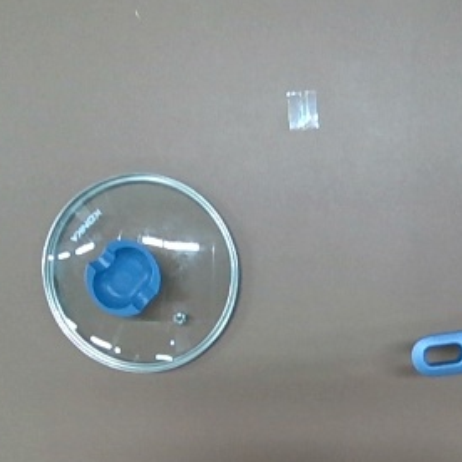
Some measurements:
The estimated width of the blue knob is 5.9 centimetres.
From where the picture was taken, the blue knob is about 50.9 centimetres away.
